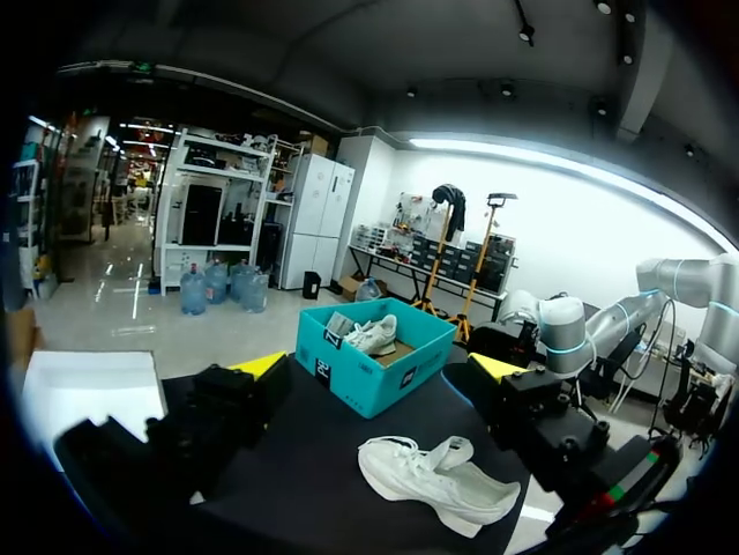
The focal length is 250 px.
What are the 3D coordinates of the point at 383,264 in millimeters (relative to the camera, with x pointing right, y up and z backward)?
(148, 129, -4098)

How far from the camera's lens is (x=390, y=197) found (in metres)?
4.120

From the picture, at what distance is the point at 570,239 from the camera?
237.5cm

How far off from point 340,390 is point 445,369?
332 millimetres

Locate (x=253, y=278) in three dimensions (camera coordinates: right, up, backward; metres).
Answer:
(-1.331, -0.068, -2.431)

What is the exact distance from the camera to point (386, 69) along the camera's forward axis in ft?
8.506

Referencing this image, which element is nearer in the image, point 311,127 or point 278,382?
point 278,382

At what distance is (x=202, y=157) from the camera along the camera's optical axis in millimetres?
2105

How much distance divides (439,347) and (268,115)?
3.823 m

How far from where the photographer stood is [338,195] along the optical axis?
3.582 m

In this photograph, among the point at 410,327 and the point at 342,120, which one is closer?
the point at 410,327

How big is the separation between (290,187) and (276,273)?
48.88 inches

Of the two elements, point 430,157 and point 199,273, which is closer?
point 199,273

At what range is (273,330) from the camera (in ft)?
7.467

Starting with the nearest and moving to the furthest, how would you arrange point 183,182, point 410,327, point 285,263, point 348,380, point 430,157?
1. point 348,380
2. point 410,327
3. point 183,182
4. point 285,263
5. point 430,157

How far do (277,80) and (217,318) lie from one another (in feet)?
9.979

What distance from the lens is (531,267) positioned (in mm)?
2704

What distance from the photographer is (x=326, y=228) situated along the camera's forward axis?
3603mm

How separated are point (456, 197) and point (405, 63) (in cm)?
202.9

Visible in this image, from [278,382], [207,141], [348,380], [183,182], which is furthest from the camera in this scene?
[183,182]

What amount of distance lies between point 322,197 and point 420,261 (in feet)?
5.487

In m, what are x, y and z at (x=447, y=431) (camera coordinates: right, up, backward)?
(0.170, -0.377, -0.466)

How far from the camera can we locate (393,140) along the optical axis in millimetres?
3745
